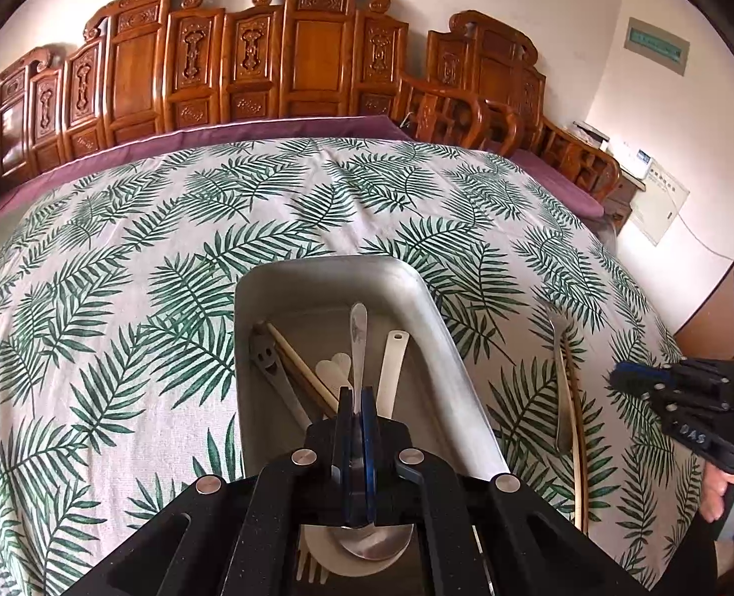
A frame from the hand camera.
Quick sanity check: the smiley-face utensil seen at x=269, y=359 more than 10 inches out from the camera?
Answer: No
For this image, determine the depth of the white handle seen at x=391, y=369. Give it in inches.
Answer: 7.5 inches
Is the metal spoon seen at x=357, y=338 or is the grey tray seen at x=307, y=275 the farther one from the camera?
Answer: The grey tray
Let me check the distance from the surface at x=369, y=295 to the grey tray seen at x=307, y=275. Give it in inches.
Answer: 2.1 inches
